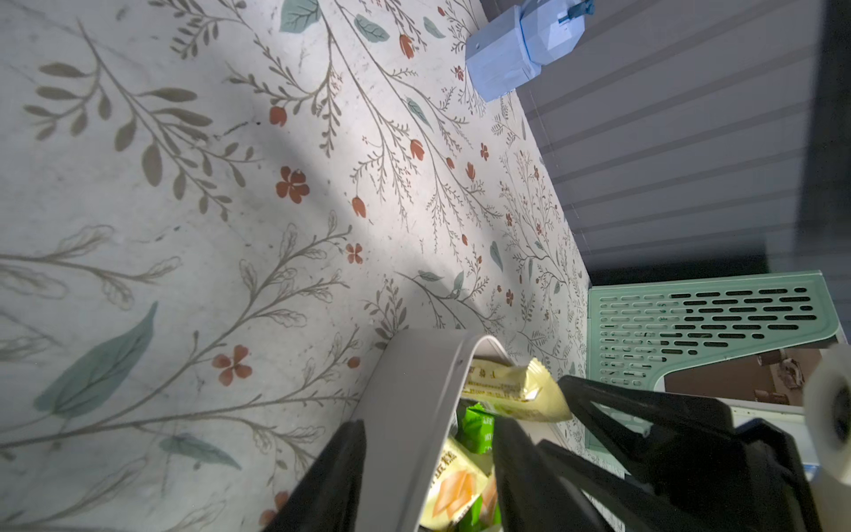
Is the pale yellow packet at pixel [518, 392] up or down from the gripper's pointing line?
Down
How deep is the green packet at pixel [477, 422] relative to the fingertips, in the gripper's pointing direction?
7.1 cm
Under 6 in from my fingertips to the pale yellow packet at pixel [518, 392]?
Yes
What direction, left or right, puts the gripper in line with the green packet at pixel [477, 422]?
Right
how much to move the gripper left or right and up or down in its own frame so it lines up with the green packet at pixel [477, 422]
3.5 cm right and 8.9 cm down
